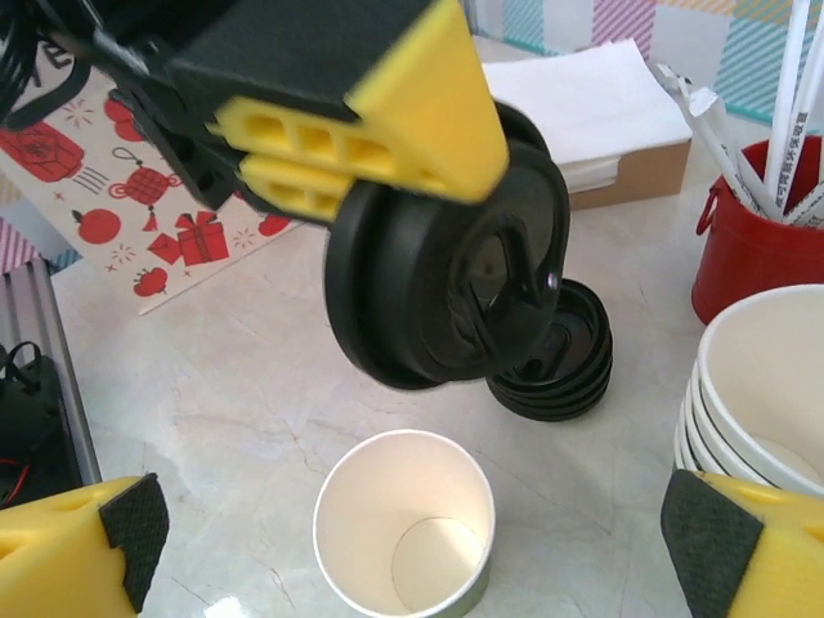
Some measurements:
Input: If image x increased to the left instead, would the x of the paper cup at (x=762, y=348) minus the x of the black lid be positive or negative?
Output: negative
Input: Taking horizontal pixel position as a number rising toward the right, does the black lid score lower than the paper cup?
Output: yes
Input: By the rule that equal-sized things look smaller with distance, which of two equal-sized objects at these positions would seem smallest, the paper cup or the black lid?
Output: the black lid
